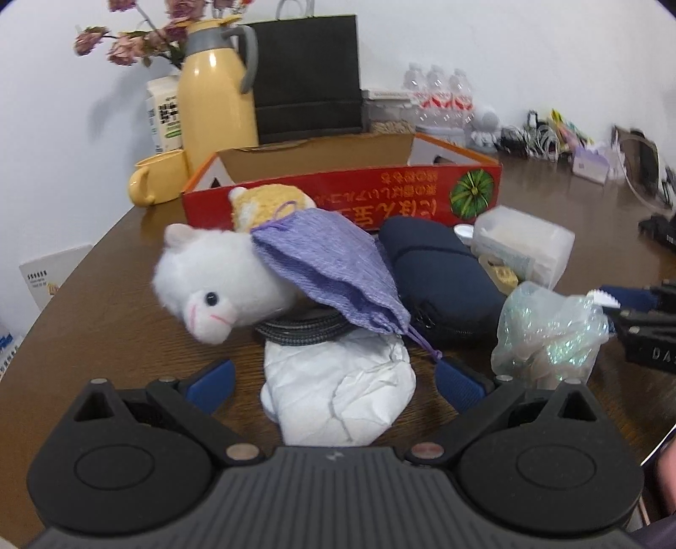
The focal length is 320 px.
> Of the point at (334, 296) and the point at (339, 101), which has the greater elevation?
It's the point at (339, 101).
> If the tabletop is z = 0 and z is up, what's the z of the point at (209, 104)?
Its height is 15.0 cm.
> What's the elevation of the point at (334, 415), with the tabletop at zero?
Its height is 2.1 cm.
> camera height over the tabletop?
It's 14.1 cm up.
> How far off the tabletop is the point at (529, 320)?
Its height is 5.0 cm.
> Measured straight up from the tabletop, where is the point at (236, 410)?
It's 0.0 cm up.
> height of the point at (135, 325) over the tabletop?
Its height is 0.0 cm.
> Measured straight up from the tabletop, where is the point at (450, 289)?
It's 3.5 cm up.
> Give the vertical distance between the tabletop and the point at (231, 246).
It's 7.1 cm up.
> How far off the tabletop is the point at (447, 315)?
It's 3.2 cm up.
